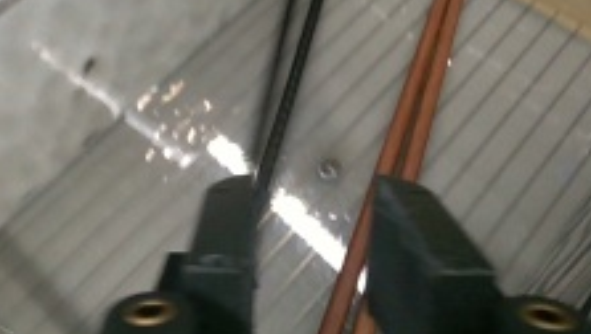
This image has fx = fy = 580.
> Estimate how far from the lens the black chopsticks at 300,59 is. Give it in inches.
8.9 inches
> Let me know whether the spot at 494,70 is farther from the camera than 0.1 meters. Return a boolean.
true
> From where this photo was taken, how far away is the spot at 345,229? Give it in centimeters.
19.7 centimeters
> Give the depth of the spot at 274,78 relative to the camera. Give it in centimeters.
22.4 centimeters
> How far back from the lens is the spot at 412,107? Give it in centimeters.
21.2 centimeters
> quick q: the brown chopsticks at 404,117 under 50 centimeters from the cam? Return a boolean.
true
